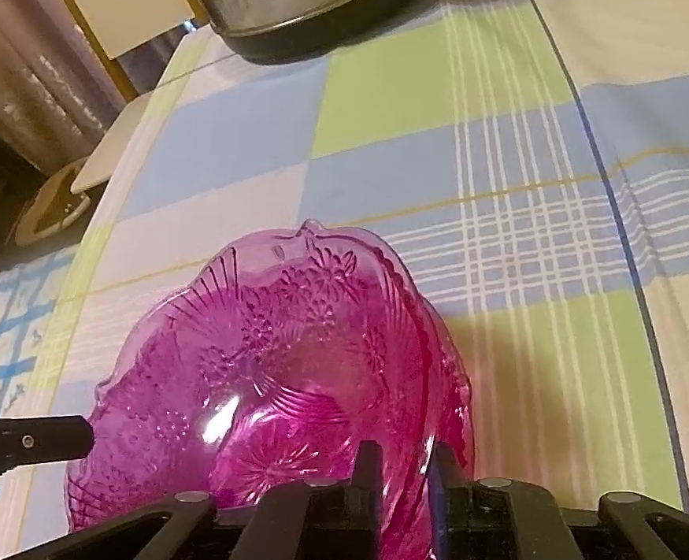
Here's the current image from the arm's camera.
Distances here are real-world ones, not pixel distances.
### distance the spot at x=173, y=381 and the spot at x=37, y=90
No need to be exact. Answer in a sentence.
The straight-line distance between the spot at x=173, y=381 and the spot at x=37, y=90 is 1.99 m.

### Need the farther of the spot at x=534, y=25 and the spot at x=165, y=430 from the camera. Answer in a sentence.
Of the pair the spot at x=534, y=25 and the spot at x=165, y=430, the one farther out is the spot at x=534, y=25.

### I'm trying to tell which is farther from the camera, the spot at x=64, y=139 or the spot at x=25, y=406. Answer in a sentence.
Depth comparison of the spot at x=64, y=139 and the spot at x=25, y=406: the farther is the spot at x=64, y=139.

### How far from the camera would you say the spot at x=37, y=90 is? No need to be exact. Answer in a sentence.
In camera coordinates, the spot at x=37, y=90 has a depth of 1.79 m.

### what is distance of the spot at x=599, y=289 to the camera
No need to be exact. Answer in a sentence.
The spot at x=599, y=289 sits 0.24 m from the camera.

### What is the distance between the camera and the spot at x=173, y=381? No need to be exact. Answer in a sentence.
From where the picture was taken, the spot at x=173, y=381 is about 0.23 m away.

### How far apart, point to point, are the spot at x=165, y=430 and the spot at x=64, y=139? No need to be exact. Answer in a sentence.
Between the spot at x=165, y=430 and the spot at x=64, y=139, the distance is 2.08 m.

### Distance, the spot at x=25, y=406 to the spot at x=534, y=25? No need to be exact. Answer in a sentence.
The straight-line distance between the spot at x=25, y=406 and the spot at x=534, y=25 is 0.46 m.

